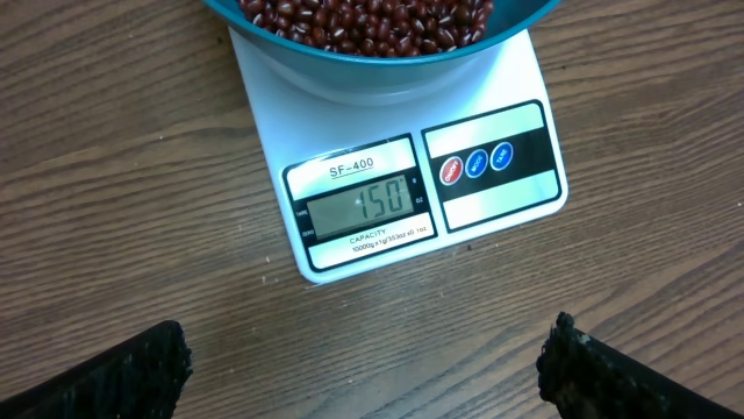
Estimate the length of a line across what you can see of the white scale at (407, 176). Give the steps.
Physical size ~ 15.2 cm
Edges: (266, 161), (544, 83)
Size in pixels = sqrt((544 - 266)**2 + (161 - 83)**2) = 289 px
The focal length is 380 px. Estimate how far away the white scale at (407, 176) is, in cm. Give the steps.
Depth = focal length * physical size / size in pixels = 380 * 15.2 / 289 = 20.0 cm
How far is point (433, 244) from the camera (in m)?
0.200
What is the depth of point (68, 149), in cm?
20.0
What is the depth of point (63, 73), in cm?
20.2
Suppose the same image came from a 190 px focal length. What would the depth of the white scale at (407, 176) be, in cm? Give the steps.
Depth = focal length * physical size / size in pixels = 190 * 15.2 / 289 = 10.0 cm
